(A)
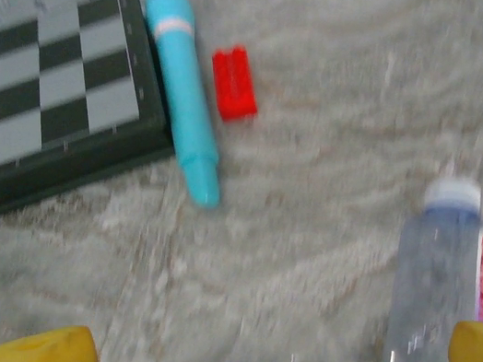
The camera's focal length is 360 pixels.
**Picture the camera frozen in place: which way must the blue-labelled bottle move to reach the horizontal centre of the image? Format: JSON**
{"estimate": "left"}

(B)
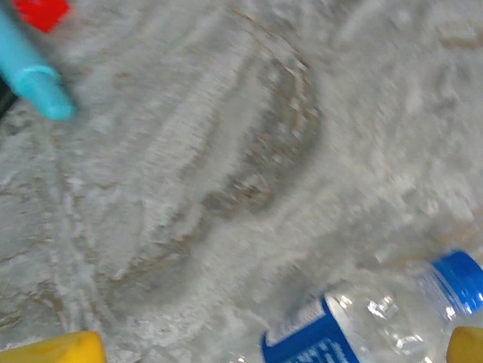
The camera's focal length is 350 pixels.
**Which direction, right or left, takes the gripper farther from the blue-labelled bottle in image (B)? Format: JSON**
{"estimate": "left"}

